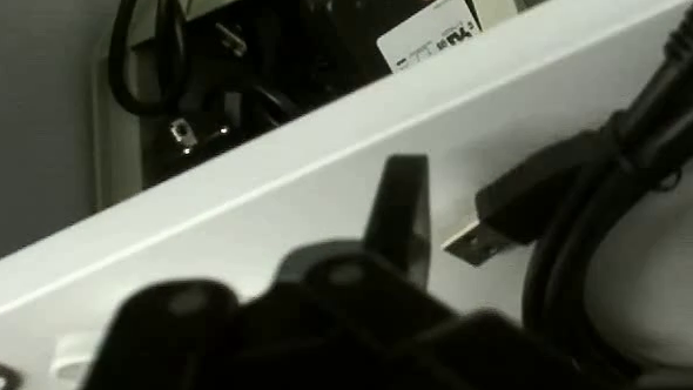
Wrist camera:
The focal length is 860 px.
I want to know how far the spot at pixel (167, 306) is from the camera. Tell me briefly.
Roughly 11.0 cm.
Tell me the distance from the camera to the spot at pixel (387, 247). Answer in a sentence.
The depth is 12.6 cm.
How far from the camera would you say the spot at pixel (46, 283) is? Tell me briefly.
Roughly 21.6 cm from the viewpoint.
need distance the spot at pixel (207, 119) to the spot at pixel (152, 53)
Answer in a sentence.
They're about 5.8 cm apart.
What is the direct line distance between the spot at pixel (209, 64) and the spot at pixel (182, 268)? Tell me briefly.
Best guess: 27.9 cm.
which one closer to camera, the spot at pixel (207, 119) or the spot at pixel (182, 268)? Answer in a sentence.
The spot at pixel (182, 268) sits closer.
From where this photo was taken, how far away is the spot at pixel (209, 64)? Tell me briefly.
Close to 47.3 cm.
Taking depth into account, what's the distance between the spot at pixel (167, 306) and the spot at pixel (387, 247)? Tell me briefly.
Straight line: 3.2 cm.
